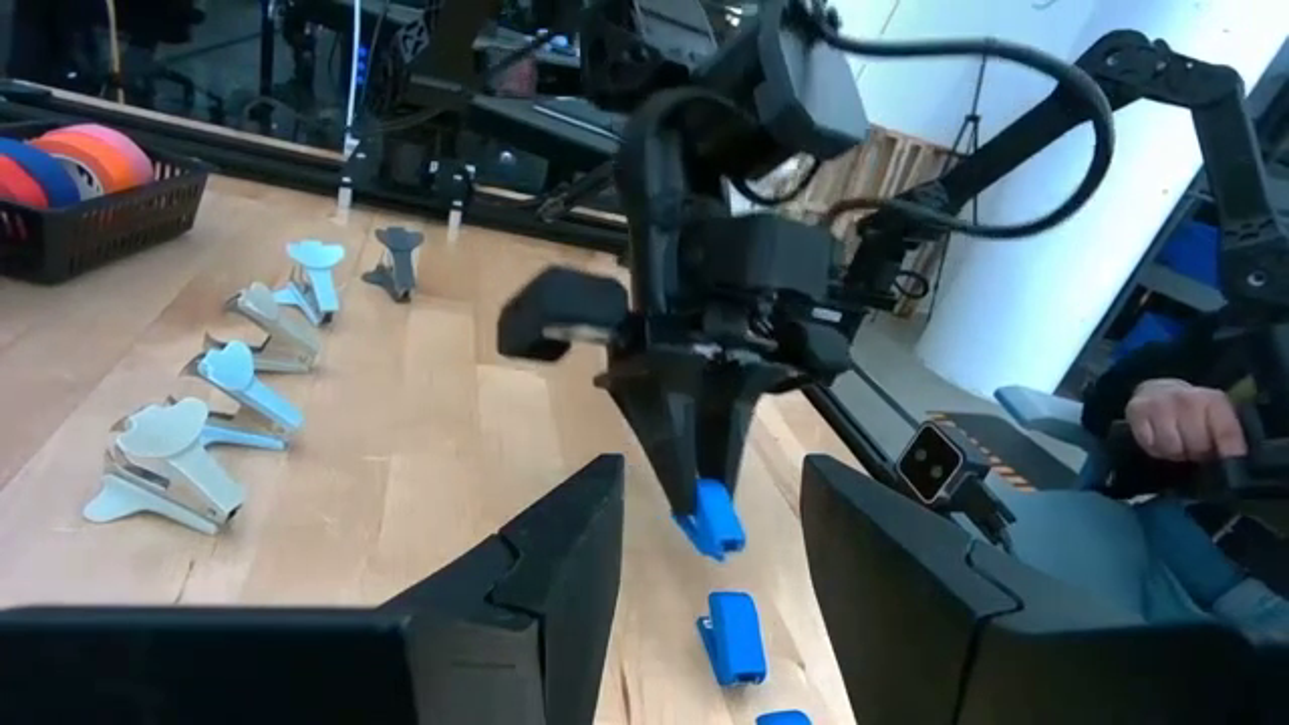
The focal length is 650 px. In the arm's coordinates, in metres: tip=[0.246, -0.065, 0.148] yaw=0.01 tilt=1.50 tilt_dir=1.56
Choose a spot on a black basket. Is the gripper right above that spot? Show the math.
Black basket: at (61, 242)
Where the gripper would land: below the picture
Gap right in the picture: about -0.330 m
Gap up in the picture: about 0.276 m
Picture right, in the arm's axes = (cos(yaw), sin(yaw)) = (cos(0.01), sin(0.01)) = (1.000, 0.010)
Picture up, in the arm's axes = (-sin(yaw), cos(yaw)) = (-0.010, 1.000)
Move = gap right * picture right + gap up * picture up = -0.330 * (1.000, 0.010) + 0.276 * (-0.010, 1.000) = (-0.333, 0.273) m
Goal = tip + move = (0.246, -0.065) + (-0.333, 0.273) = (-0.087, 0.208) m
Distance to move = sqrt((-0.333)^2 + 0.273^2) = 0.431 m
Lined up (within 0.02 m)? 0.431 >= 0.02, so no
